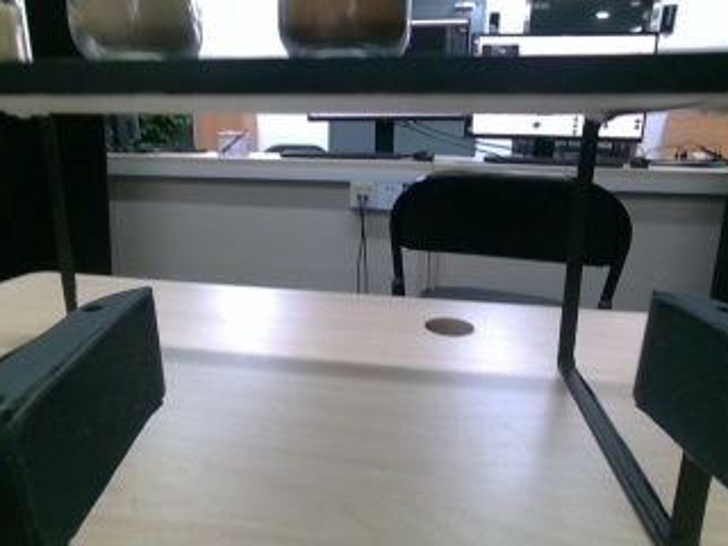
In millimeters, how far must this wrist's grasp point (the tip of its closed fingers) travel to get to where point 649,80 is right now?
146

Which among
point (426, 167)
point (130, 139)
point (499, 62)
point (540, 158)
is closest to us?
point (499, 62)

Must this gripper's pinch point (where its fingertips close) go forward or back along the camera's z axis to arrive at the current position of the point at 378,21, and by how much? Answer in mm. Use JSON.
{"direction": "forward", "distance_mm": 92}

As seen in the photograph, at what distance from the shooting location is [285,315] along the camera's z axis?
0.52m

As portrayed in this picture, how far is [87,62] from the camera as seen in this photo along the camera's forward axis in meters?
0.21

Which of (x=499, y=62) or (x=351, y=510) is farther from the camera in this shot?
(x=351, y=510)

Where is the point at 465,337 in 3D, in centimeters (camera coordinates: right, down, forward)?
(9.7, 6.2, 47.7)

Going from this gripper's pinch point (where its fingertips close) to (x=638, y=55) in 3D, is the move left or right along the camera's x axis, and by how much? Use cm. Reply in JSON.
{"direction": "right", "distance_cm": 9.6}

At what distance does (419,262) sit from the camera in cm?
163.0

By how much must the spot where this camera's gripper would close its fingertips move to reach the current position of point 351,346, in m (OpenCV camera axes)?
(-0.018, 0.061, 0.338)

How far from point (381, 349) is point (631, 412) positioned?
0.653 ft

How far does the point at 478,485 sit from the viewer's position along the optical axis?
27.5 cm

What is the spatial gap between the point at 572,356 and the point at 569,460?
5.17 inches

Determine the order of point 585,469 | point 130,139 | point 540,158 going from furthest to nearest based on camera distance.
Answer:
point 130,139 → point 540,158 → point 585,469

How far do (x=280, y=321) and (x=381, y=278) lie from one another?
1.17 meters

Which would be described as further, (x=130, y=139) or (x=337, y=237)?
(x=130, y=139)

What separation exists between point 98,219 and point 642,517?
1491 mm

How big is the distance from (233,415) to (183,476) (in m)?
0.07

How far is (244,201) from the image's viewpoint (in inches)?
65.11

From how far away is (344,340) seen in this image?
465 mm

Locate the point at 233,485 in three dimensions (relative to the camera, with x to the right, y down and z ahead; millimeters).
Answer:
(-72, 117, 268)

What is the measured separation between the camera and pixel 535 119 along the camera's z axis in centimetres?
172.1

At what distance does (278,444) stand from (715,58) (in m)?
0.29

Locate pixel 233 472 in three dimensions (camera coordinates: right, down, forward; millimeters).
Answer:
(-75, 114, 279)

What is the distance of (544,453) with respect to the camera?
0.30 meters

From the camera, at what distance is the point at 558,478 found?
11.07 inches
